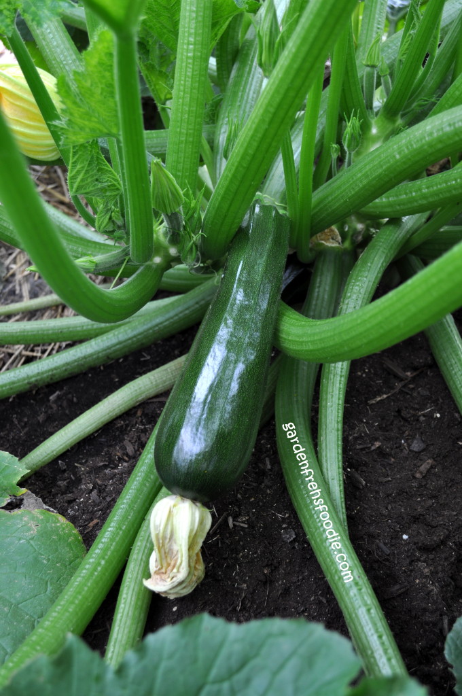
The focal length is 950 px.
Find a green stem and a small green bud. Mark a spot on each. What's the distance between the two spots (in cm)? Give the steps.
Green stem: pixel (328, 527), depth ≈ 62.3 cm
Small green bud: pixel (164, 189), depth ≈ 59.0 cm
Gap in the image plane ≈ 24.1 cm
Depth gap = 62.3 − 59.0 = 3.3 cm
Total distance = √(gap in the image plane² + depth gap²) = √(24.1² + 3.3²) = 24.3 cm
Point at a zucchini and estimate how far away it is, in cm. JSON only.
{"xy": [225, 368], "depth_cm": 61.8}
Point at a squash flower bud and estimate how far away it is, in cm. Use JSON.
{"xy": [177, 546], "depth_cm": 59.2}
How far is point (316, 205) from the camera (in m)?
0.691
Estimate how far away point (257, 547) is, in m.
0.674
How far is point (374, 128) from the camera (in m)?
0.719
